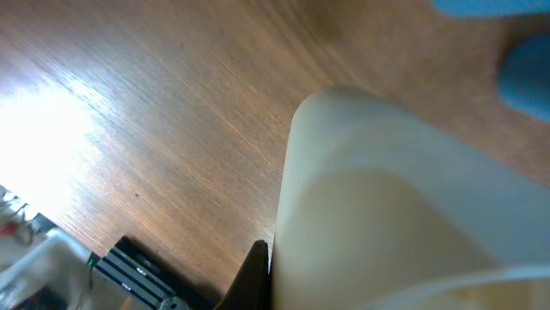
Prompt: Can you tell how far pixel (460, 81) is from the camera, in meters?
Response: 0.261 meters

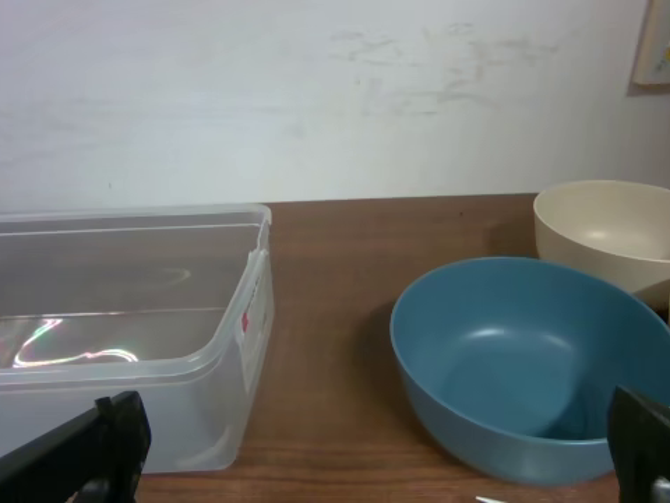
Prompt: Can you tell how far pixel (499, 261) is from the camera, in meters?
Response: 0.337 meters

